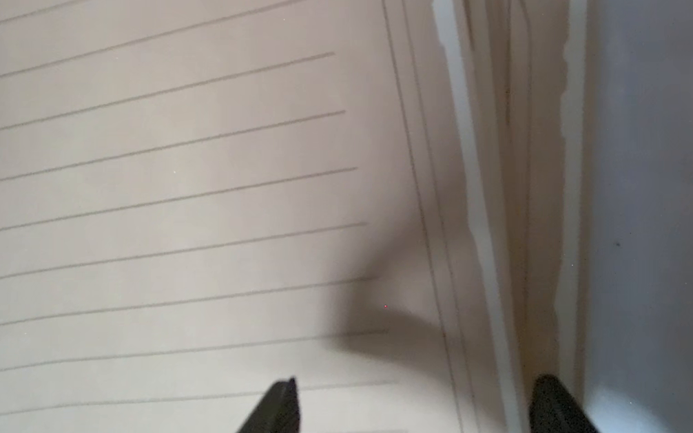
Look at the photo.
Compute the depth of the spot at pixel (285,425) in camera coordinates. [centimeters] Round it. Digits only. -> 9
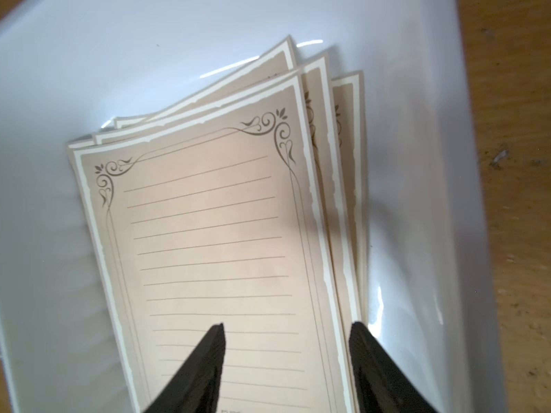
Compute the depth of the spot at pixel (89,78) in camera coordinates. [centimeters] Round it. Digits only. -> 15
